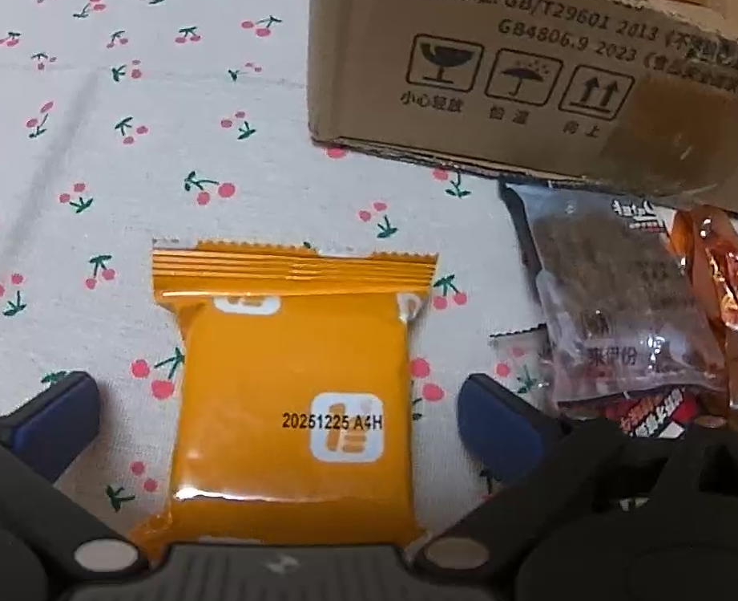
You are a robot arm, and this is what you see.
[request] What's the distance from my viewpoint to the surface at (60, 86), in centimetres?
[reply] 19.8 centimetres
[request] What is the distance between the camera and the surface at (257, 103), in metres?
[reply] 0.204 metres
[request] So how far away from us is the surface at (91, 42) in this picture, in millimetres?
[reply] 210 millimetres
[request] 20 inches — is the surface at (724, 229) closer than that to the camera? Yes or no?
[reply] yes
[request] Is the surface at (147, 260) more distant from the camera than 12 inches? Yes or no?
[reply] no
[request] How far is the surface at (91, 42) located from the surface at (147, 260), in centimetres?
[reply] 11.3 centimetres
